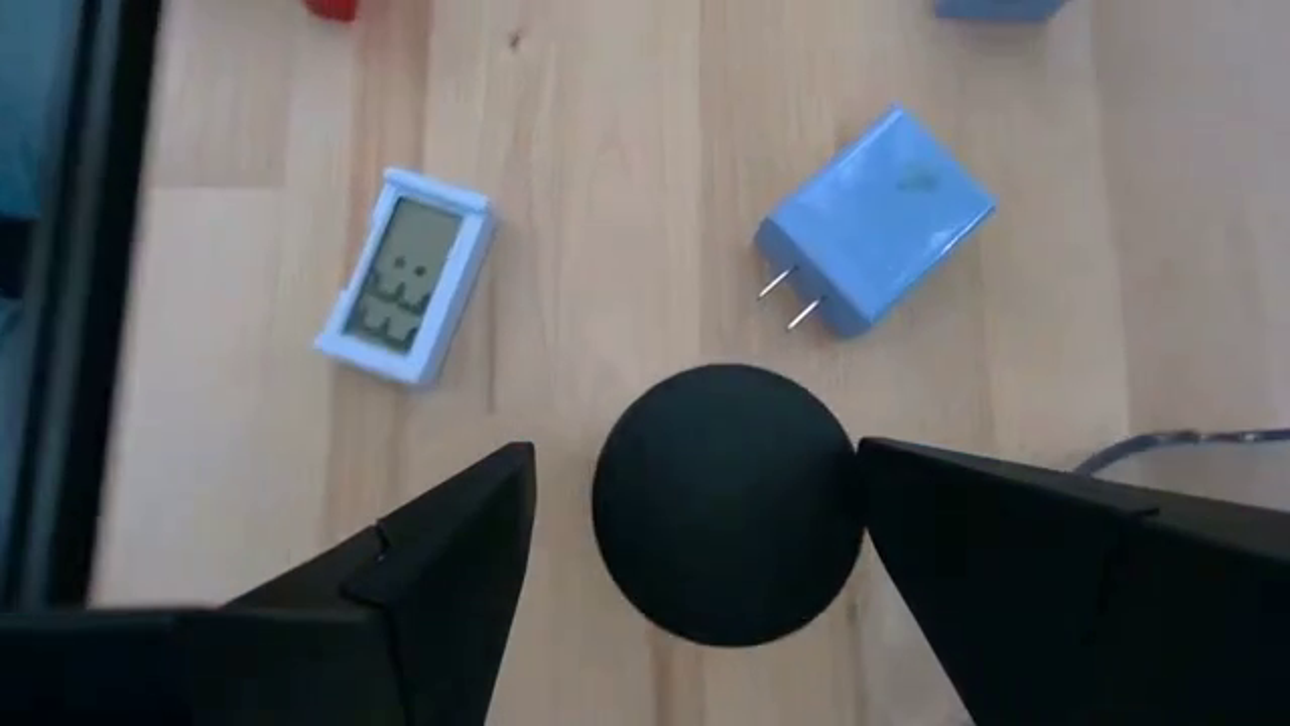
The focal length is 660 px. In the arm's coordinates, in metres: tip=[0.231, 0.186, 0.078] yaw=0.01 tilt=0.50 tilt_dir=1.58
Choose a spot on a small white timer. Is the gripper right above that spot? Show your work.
Small white timer: at (396, 313)
Where the gripper would land: (705, 471)
Error right in the image ≈ -0.086 m
Error up in the image ≈ 0.045 m
Image right, in the arm's axes = (cos(yaw), sin(yaw)) = (cos(0.01), sin(0.01)) = (1.000, 0.010)
Image up, in the arm's axes = (-sin(yaw), cos(yaw)) = (-0.010, 1.000)
Move = error right × image right + error up × image up = -0.086 × (1.000, 0.010) + 0.045 × (-0.010, 1.000) = (-0.086, 0.044) m
Goal = tip + move = (0.231, 0.186) + (-0.086, 0.044) = (0.145, 0.230) m
Length of the move = √((-0.086)² + 0.044²) = 0.097 m
Lined up (within 0.02 m)? 0.097 ≥ 0.02, so no
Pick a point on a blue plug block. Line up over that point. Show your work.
Blue plug block: at (875, 220)
Where the gripper would land: (705, 471)
Error right in the image ≈ 0.057 m
Error up in the image ≈ 0.068 m
Image right, in the arm's axes = (cos(yaw), sin(yaw)) = (cos(0.01), sin(0.01)) = (1.000, 0.010)
Image up, in the arm's axes = (-sin(yaw), cos(yaw)) = (-0.010, 1.000)
Move = error right × image right + error up × image up = 0.057 × (1.000, 0.010) + 0.068 × (-0.010, 1.000) = (0.056, 0.069) m
Goal = tip + move = (0.231, 0.186) + (0.056, 0.069) = (0.287, 0.255) m
Length of the move = √(0.056² + 0.069²) = 0.089 m
Lined up before moving (within 0.02 m)? 0.089 ≥ 0.02, so no
